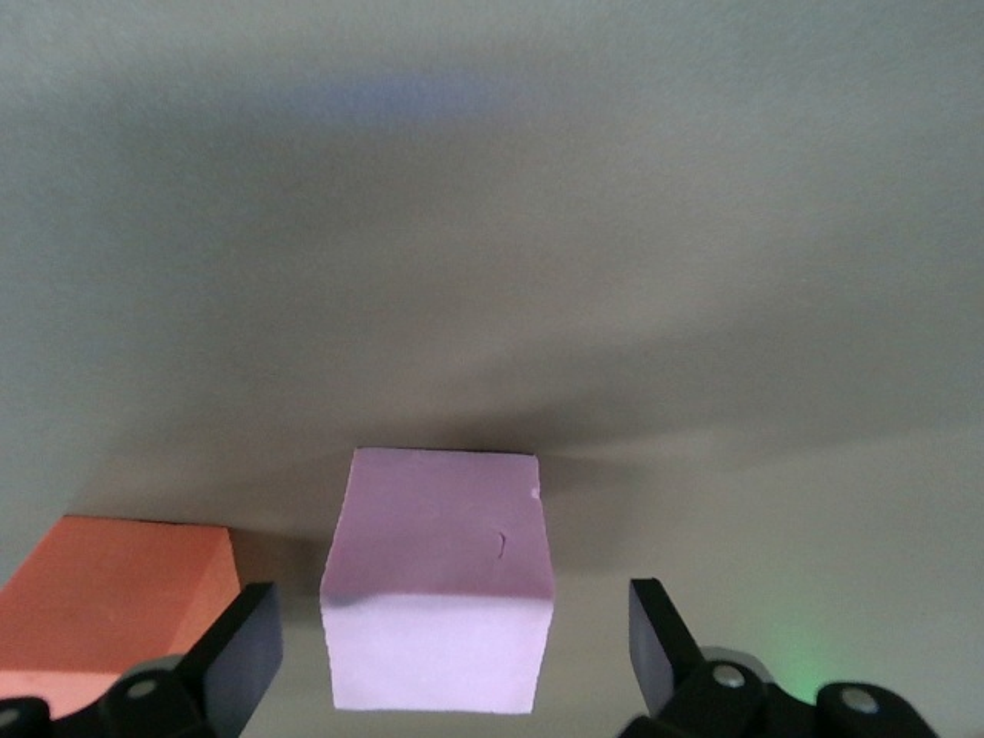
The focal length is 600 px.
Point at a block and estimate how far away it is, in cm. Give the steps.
Location: (438, 575)
Edge pixels: (323, 578), (552, 583)
Size in pixels = sqrt((552 - 323)^2 + (583 - 578)^2) = 229 px
Actual size ≈ 6.0 cm
Depth = focal length * actual size / size in pixels = 600 * 6.0 / 229 = 15.7 cm
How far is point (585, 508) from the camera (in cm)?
21.9
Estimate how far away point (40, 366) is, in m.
0.184
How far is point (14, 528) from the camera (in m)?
0.224
